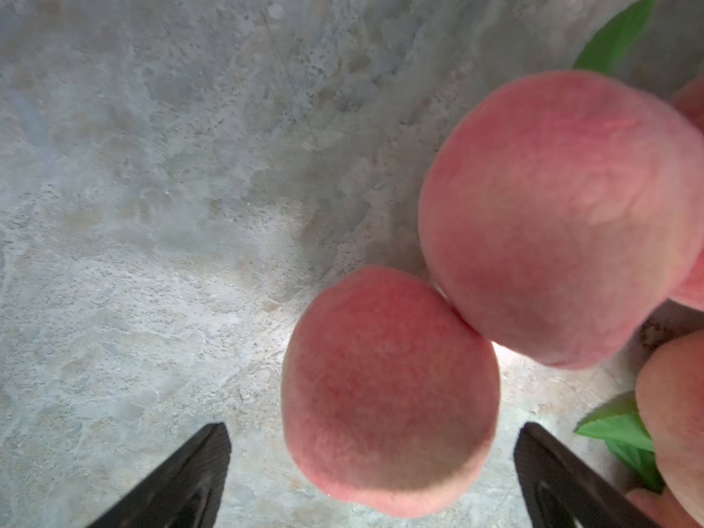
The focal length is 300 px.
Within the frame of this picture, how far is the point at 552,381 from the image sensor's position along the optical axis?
0.154 m

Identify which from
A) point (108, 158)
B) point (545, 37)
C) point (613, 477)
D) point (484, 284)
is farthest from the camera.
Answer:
point (613, 477)

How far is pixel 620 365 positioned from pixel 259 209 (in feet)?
0.646

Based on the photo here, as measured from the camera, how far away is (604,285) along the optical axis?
0.060 m

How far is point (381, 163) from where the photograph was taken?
12.7 cm

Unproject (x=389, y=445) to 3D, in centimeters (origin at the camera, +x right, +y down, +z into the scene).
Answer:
(1.1, 4.8, 8.1)

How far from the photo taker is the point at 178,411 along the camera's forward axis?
0.582 ft

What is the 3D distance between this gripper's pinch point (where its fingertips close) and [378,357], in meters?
0.028

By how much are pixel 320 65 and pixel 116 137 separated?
0.303 feet

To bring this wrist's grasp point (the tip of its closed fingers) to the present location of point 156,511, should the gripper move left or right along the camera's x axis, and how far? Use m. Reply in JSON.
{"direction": "left", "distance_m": 0.048}

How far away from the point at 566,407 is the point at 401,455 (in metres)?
0.133

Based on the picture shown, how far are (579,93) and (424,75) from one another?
0.069 m

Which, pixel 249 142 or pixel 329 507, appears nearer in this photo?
pixel 249 142

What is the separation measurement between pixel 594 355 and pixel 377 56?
118mm

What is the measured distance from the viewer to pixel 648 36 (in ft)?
0.361

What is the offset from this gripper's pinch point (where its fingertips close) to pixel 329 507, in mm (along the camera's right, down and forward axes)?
(-20, 100, 101)

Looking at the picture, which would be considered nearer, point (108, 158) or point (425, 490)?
point (425, 490)

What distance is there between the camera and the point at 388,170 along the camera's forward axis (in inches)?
5.01

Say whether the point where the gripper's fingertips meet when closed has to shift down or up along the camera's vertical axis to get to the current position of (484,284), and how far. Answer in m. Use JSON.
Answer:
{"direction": "up", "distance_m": 0.047}

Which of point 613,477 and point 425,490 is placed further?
point 613,477

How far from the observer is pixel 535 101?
0.208 feet

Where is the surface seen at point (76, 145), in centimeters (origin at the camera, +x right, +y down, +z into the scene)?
(-11.9, -4.8, 13.6)

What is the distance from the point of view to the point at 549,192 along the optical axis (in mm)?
59

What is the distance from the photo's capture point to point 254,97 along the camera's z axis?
124mm

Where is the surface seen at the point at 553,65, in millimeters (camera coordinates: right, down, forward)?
(78, -71, 111)

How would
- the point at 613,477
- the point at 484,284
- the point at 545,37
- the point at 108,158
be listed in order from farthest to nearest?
the point at 613,477 → the point at 108,158 → the point at 545,37 → the point at 484,284

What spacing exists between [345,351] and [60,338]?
176mm
